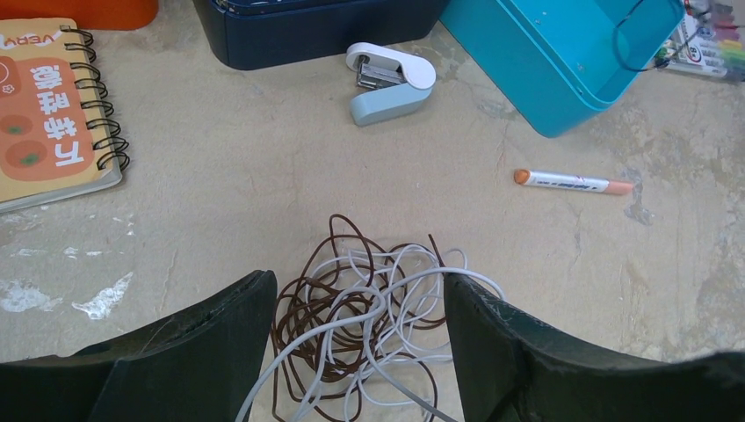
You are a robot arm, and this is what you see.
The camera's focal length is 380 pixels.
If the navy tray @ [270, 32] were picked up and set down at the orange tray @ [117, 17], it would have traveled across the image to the left.
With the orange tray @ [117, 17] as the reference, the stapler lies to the right in the picture.
